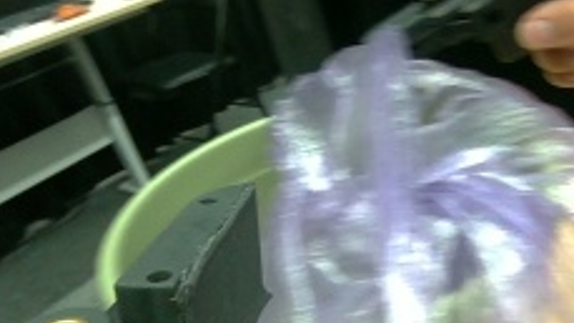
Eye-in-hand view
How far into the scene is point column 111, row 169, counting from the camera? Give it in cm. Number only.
238.1
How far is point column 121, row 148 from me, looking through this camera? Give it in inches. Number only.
85.6
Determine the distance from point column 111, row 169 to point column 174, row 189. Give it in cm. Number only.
214.9
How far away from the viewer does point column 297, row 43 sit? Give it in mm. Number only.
1586
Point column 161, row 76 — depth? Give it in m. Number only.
2.086
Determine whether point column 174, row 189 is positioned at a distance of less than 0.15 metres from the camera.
No.
